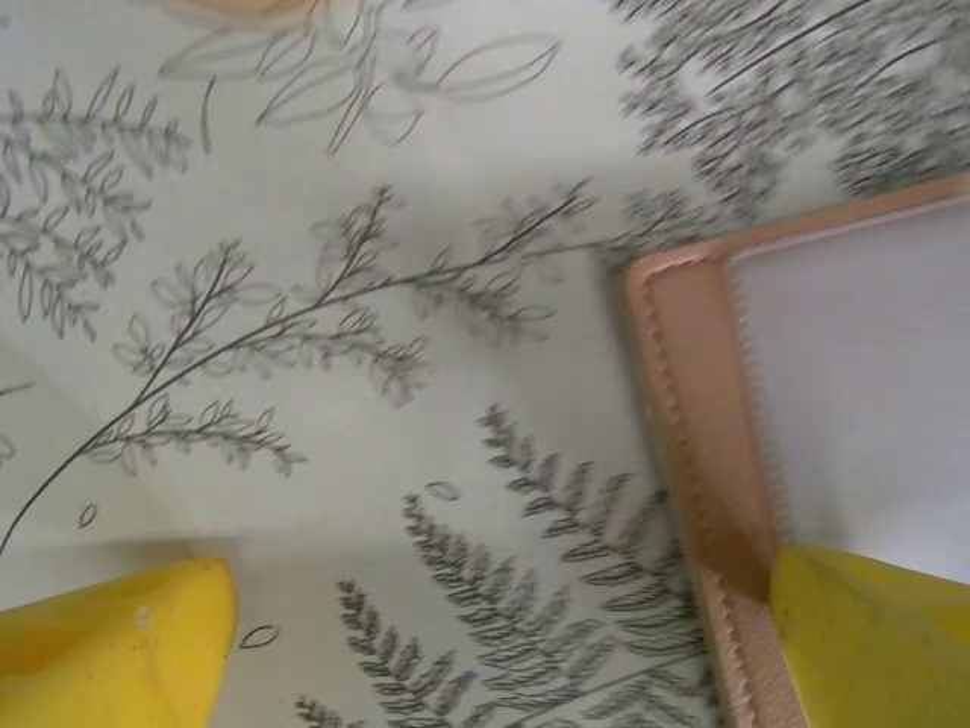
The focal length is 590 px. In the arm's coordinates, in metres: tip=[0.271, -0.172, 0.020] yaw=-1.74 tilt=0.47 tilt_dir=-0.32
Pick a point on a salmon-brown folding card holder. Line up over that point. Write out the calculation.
Salmon-brown folding card holder: pixel (804, 345)
Going straight down, the gripper lands at: (499, 570)
Error right in the image ~ 0.053 m
Error up in the image ~ 0.036 m
Image right, in the arm's axes = (cos(yaw), sin(yaw)) = (cos(-1.74), sin(-1.74)) = (-0.168, -0.986)
Image up, in the arm's axes = (-sin(yaw), cos(yaw)) = (0.986, -0.168)
Move = error right * image right + error up * image up = 0.053 * (-0.168, -0.986) + 0.036 * (0.986, -0.168) = (0.027, -0.058) m
Goal = tip + move = (0.271, -0.172) + (0.027, -0.058) = (0.298, -0.230) m
Length of the move = sqrt(0.027**2 + (-0.058)**2) = 0.064 m
Already lined up (within 0.02 m)? 0.064 >= 0.02, so no
